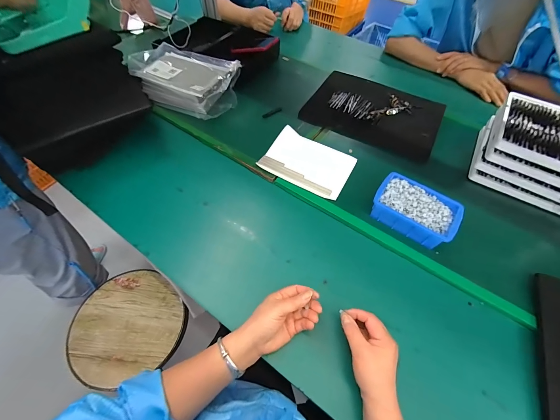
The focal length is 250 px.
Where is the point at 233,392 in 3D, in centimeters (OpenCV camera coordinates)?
(-7.6, 29.7, 41.0)

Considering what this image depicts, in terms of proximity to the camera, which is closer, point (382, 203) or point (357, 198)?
point (382, 203)

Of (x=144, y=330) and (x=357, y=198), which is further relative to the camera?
(x=144, y=330)

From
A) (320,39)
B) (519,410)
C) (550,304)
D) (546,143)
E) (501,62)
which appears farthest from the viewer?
(320,39)

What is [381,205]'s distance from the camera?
0.479m

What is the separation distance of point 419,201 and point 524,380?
1.013 feet

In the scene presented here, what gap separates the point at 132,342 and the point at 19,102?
58.4 cm

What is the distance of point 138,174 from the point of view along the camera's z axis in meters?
0.565

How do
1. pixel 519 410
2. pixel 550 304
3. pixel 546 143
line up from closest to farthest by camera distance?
pixel 519 410
pixel 550 304
pixel 546 143

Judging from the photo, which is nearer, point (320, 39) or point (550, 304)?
point (550, 304)

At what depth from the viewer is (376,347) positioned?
13.62 inches

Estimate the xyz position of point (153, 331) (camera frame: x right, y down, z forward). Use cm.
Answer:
(-33.0, 31.8, 65.7)

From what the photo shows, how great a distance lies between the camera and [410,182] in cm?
50.2

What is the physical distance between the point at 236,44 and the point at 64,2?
0.498 metres

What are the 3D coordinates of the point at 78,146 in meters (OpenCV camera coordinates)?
(-0.436, -0.137, 0.547)

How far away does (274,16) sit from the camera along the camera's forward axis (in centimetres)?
96.7

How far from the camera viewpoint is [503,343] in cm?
40.7

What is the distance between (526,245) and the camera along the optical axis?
1.654ft

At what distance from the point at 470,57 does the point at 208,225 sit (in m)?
0.952

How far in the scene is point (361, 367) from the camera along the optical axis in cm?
34.1

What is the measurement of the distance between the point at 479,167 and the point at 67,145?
885 mm

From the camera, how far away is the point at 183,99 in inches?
25.67

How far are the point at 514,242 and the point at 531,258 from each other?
3.9 cm
